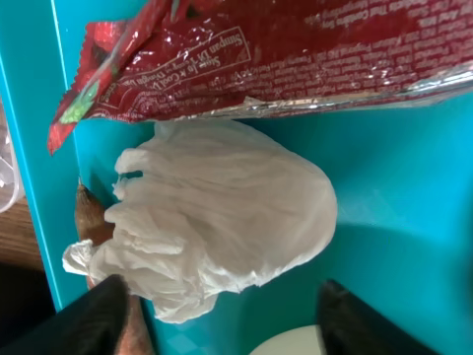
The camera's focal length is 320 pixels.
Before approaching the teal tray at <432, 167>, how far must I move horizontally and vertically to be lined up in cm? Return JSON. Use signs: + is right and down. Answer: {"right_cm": 6.6, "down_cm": -3.2}
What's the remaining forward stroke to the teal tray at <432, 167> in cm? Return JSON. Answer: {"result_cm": 2.0}
